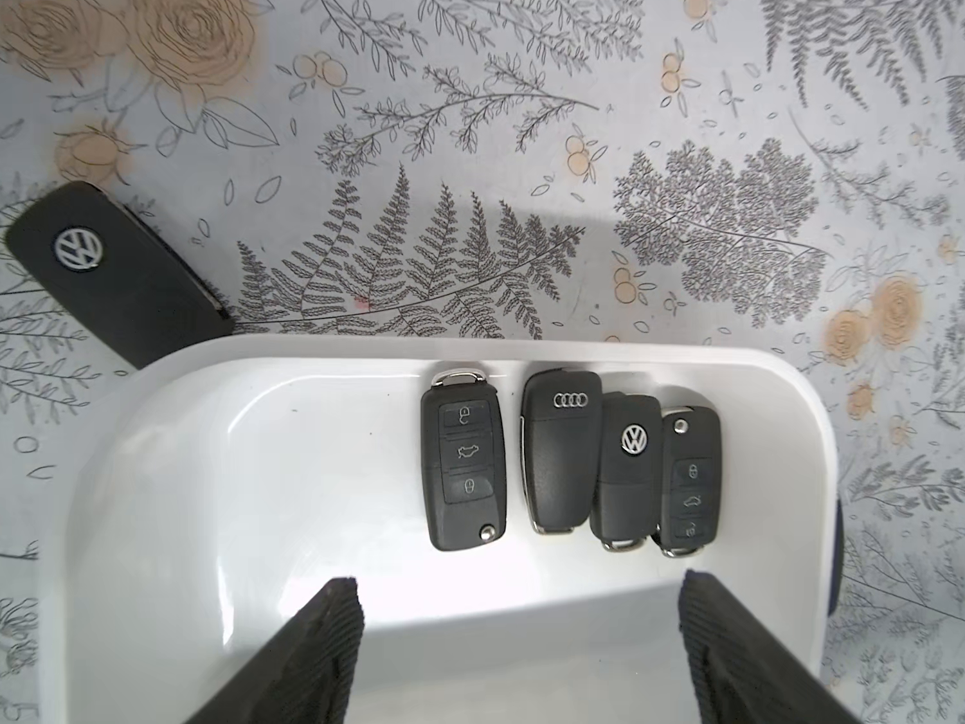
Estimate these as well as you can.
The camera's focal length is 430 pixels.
Measure the gap from the fingertips to the black car key at (461, 416).
[A] 39 millimetres
[B] 84 millimetres
[C] 123 millimetres
[D] 57 millimetres
B
